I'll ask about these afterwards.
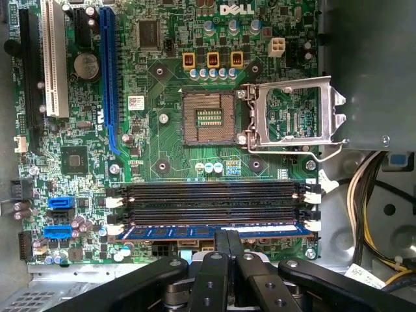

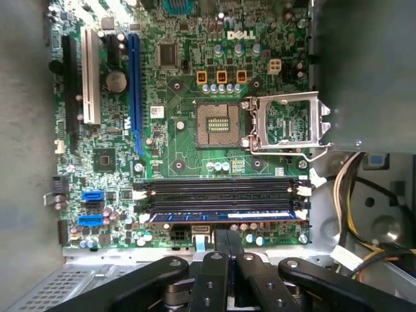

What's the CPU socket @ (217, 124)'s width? 4.1 centimetres
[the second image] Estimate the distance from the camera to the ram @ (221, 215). 23.3 centimetres
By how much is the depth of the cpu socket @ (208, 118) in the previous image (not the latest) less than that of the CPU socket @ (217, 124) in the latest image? 4.0 centimetres
